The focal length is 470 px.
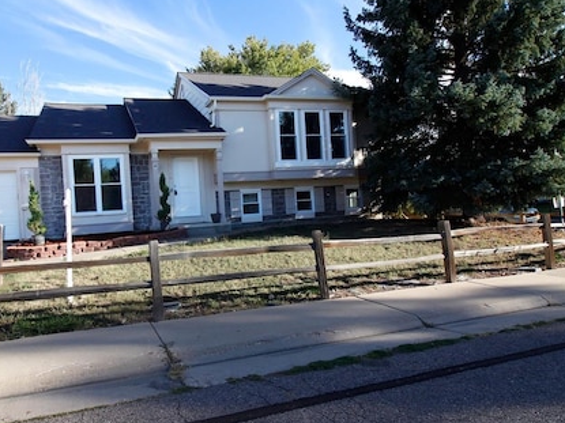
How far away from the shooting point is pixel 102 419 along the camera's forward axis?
3544 millimetres

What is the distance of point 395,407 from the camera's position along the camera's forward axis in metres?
3.74

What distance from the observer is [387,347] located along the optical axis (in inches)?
208

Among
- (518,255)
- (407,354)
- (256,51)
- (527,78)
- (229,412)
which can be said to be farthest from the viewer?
(256,51)

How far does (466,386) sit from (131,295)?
516 centimetres

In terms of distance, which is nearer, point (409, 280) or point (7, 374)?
point (7, 374)

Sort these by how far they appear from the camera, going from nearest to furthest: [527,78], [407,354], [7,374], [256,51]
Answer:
[7,374], [407,354], [527,78], [256,51]

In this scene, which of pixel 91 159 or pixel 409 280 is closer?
pixel 409 280

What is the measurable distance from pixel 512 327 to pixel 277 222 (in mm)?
10891

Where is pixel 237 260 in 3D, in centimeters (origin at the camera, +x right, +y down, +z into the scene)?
(-93, 100, 952)

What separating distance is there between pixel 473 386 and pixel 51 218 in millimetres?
14113

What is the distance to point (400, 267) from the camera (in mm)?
9785

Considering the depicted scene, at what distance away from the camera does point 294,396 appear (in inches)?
156

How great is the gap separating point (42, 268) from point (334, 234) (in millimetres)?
8981

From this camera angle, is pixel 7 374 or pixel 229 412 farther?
pixel 7 374

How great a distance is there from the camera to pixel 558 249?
459 inches

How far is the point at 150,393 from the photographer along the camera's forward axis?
4.09 meters

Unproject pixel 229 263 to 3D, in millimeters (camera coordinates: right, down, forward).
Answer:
(-1076, 1036, 9311)

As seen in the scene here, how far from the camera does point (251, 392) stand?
13.4 feet

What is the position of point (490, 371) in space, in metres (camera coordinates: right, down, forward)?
(1.86, 1.45, 4.49)

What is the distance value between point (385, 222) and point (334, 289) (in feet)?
26.8

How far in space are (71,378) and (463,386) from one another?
359 centimetres

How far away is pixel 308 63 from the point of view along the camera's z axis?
37.2 metres
